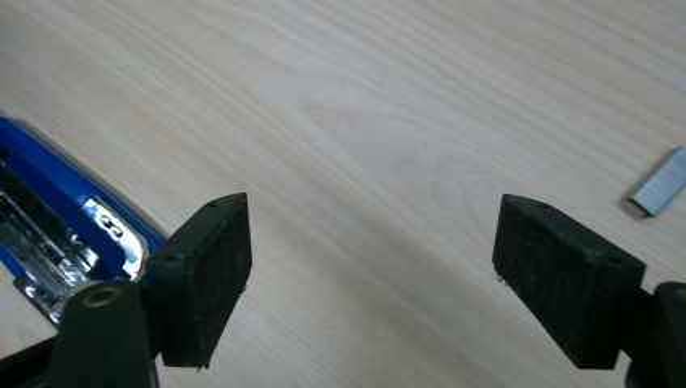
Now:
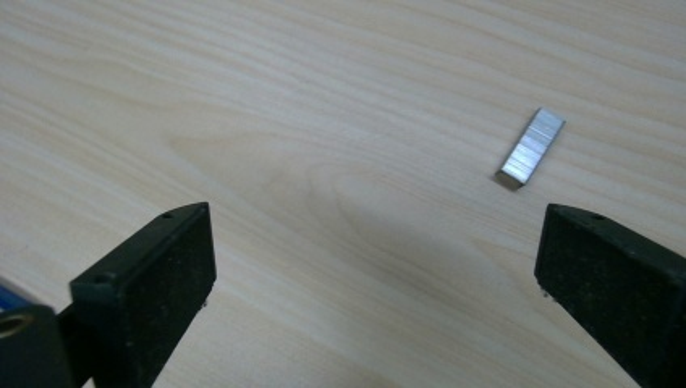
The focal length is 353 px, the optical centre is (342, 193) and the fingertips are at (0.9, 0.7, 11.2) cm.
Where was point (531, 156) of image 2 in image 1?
[666, 190]
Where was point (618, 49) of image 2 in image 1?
out of view
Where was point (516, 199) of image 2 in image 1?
[638, 229]
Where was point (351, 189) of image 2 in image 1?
[478, 187]
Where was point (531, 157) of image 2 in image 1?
[665, 191]
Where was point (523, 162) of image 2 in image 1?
[656, 195]
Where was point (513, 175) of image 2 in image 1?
[644, 205]
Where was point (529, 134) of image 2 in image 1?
[667, 170]
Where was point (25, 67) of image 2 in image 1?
[175, 10]
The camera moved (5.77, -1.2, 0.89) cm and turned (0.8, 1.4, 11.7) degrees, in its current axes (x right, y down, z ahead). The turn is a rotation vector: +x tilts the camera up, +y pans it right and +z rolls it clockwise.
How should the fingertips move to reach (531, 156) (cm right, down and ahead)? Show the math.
Same point in image 1: (666, 190)
Lens distortion: small
With the camera's turn undone = (666, 190) rotated by (-0.8, -1.4, -11.7) degrees = (643, 132)
Shift in x = 643 − 531 = 112 px
Pixels from centre = 643 − 342 = 301 px
Depth = (focal length × move right − pixels from centre × move ahead) ÷ shift = (353 × 5.77 − 301 × 0.89) ÷ 112 = (2036.81 − 267.89) ÷ 112 = 1768.92 ÷ 112 = 15.8 cm
Right of the camera = (x − centre x) × depth ÷ focal length = (531 − 342) × 15.8 ÷ 353 = 8.5 cm
Down from the camera = (y − centre y) × depth ÷ focal length = (156 − 193) × 15.8 ÷ 353 = -1.7 cm
From the fingertips = (right, down, depth) − fingertips = (8.5, -1.7, 15.8) − (0.9, 0.7, 11.2) = (7.6, -2.4, 4.6) cm
Between the fingers? no
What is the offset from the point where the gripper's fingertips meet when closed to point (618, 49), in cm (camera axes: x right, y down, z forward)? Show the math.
Same point in image 1: out of view, so can't triangulate
Depth by eye ≈ 17.1 cm
Right of the camera ≈ 13.5 cm
Down from the camera ≈ -7.1 cm
From the fingertips = (right, down, depth) − fingertips = (13.5, -7.1, 17.1) − (0.9, 0.7, 11.2) = (12.6, -7.8, 5.9) cm
Between the fingers? no
